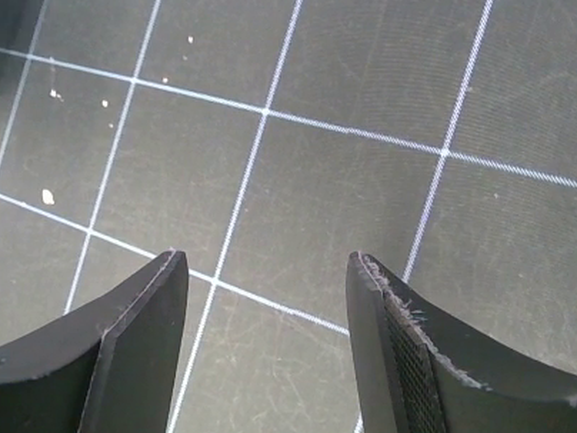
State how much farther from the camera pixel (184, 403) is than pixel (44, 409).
Approx. 28.6 cm.
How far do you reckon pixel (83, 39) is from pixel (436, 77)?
Approx. 25.4 cm.
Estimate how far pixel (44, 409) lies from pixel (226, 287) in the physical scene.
Approx. 28.2 cm.
